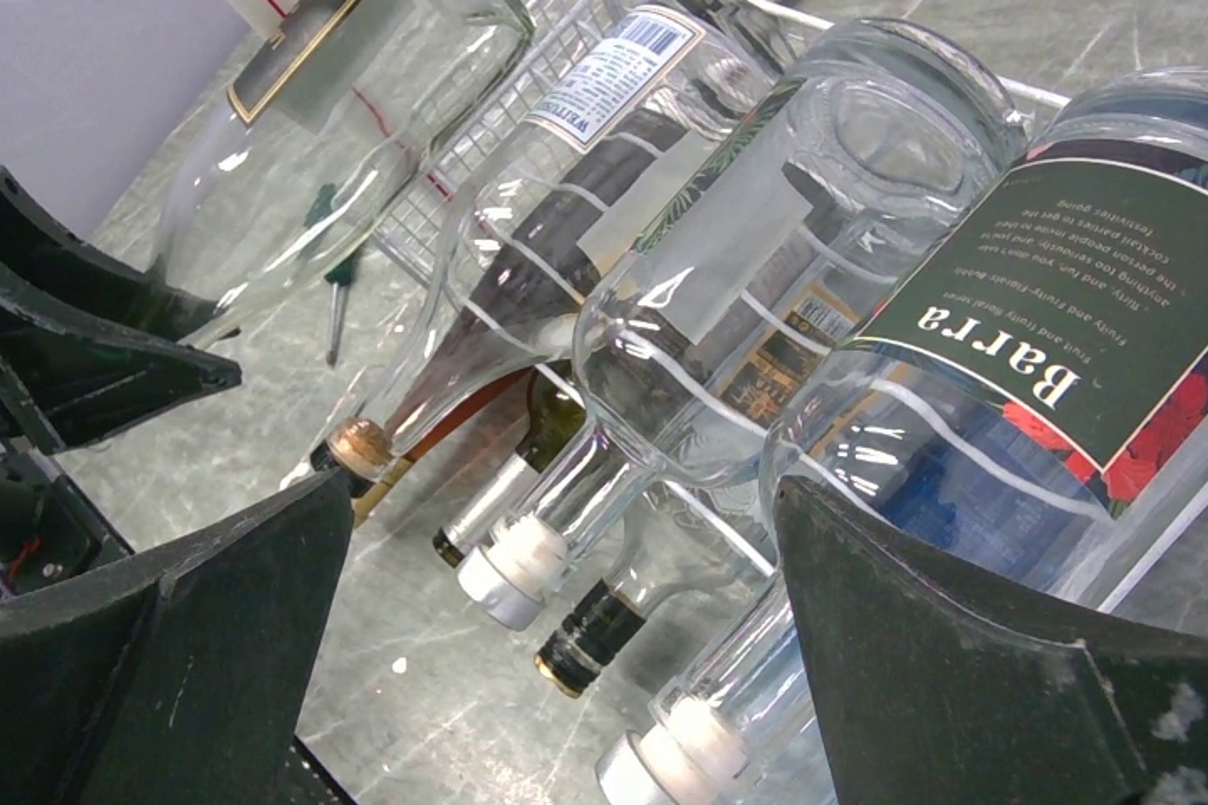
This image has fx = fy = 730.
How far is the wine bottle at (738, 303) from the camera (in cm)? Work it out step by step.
Actual span ~ 24.1 cm
Opposite edges: (485, 609), (954, 45)
Span in the image = sqrt((954 - 485)**2 + (609 - 45)**2) = 734 px
Distance from the camera = focal length * actual span / span in the image = 730 * 24.1 / 734 = 24.0 cm
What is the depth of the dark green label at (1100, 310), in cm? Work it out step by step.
Actual span ~ 6.5 cm
Opposite edges: (982, 202), (1180, 383)
Span in the image = sqrt((1180 - 982)**2 + (383 - 202)**2) = 268 px
Distance from the camera = focal length * actual span / span in the image = 730 * 6.5 / 268 = 17.7 cm
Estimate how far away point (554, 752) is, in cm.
37.7
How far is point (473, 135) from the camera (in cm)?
34.2
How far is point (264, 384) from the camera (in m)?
0.590
